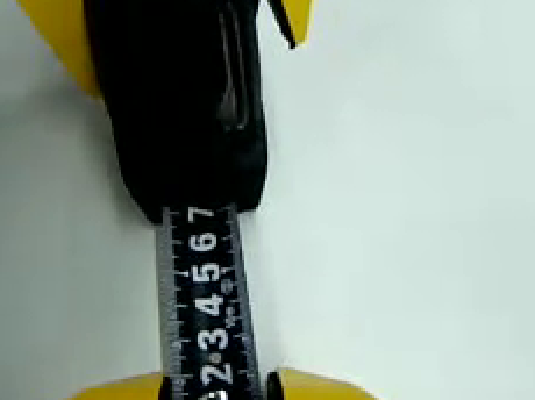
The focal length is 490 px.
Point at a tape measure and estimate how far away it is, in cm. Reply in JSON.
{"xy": [212, 370], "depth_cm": 12.1}
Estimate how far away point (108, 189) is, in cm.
17.2
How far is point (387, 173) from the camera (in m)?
0.17
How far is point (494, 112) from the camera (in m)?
0.18
